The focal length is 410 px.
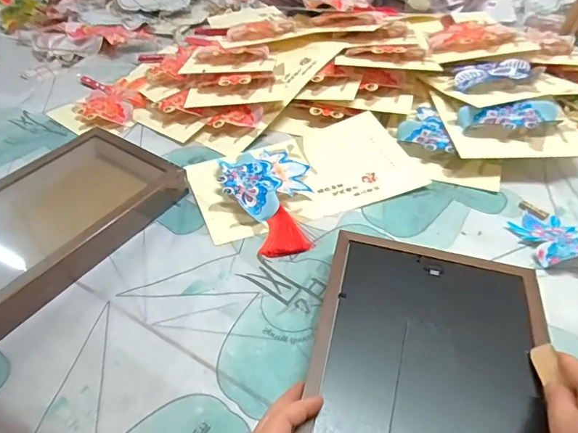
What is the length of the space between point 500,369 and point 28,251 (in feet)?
1.913

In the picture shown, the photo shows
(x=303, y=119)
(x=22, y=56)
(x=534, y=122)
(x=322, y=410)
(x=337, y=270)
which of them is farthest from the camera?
(x=22, y=56)

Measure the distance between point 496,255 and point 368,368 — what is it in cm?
26.2

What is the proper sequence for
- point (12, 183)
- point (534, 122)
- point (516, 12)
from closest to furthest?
1. point (12, 183)
2. point (534, 122)
3. point (516, 12)

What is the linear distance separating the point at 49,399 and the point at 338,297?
0.302m

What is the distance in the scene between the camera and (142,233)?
0.523 m

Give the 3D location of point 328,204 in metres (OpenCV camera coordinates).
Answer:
(0.052, -0.017, 0.591)

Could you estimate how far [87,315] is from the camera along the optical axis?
42.5 cm

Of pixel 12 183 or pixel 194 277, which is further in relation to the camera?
pixel 12 183

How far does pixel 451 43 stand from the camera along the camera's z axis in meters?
0.818

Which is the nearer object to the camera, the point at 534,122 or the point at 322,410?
the point at 322,410

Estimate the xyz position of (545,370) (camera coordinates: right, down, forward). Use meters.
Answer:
(0.209, 0.129, 0.371)

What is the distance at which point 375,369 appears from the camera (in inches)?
14.73

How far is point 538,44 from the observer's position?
0.790 metres

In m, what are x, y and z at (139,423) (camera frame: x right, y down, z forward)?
(-0.139, 0.193, 0.356)

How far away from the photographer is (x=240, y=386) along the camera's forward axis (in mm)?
393

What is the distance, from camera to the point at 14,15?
1.032 m

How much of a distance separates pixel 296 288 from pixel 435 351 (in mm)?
156

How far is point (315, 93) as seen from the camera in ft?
2.391

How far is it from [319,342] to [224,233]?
0.208 metres

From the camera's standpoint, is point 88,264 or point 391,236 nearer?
point 88,264

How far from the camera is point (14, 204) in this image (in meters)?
0.522

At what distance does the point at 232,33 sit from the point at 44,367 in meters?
0.704
